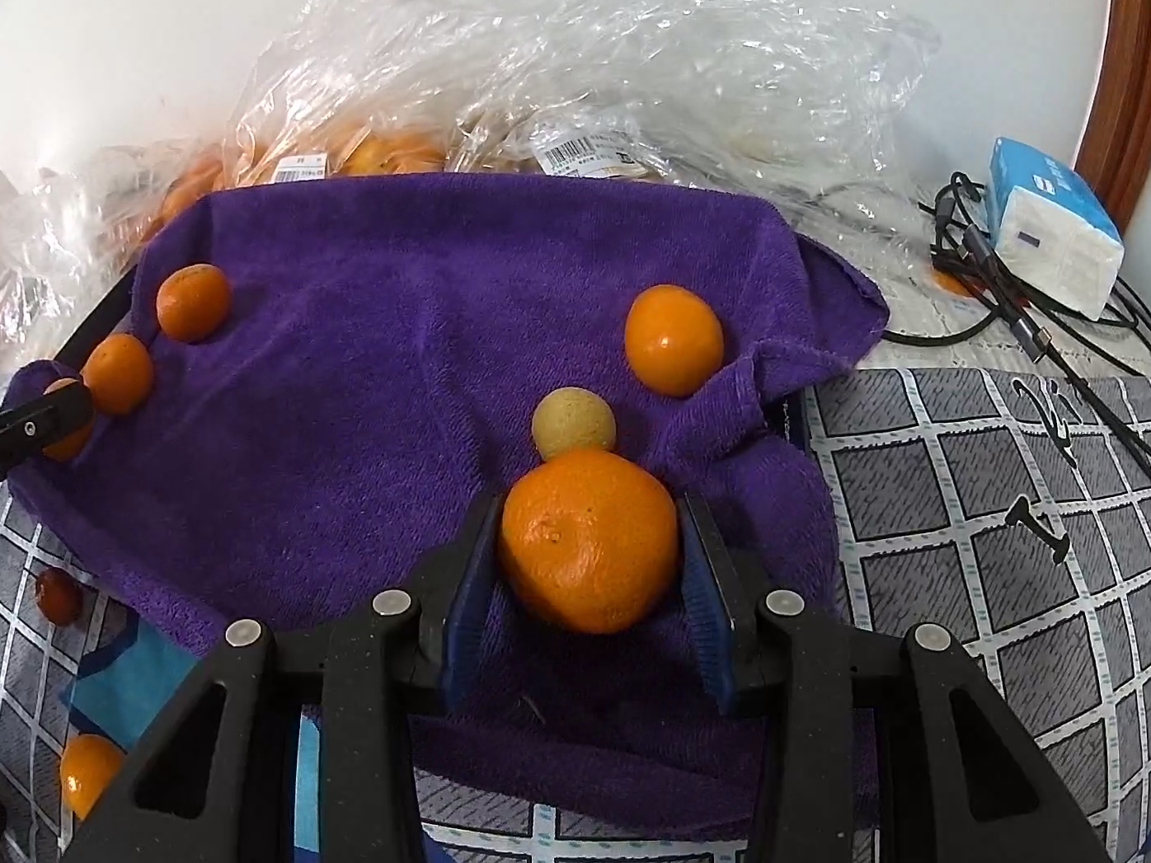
Query: Which is safer from a crop that removes the top part of the photo, the dimpled mandarin at x=196, y=294 or the stray orange at x=589, y=536? Return JSON.
Result: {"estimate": "the stray orange"}
Query: In a coordinate system for this image where y increases upward, would the dimpled mandarin at x=196, y=294 get a higher y value than the stray orange at x=589, y=536? Return JSON.
Result: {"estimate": "yes"}
Query: If this photo were printed on thin paper and held up to a light, would the stray orange at x=589, y=536 look to the left or right of the dimpled mandarin at x=196, y=294 when seen from the front? Return JSON.
Result: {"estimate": "right"}
Query: Would moving the small yellow-green fruit at x=571, y=416 leftward in the camera view bring it horizontally closer to the dimpled mandarin at x=196, y=294? Return JSON.
Result: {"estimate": "yes"}
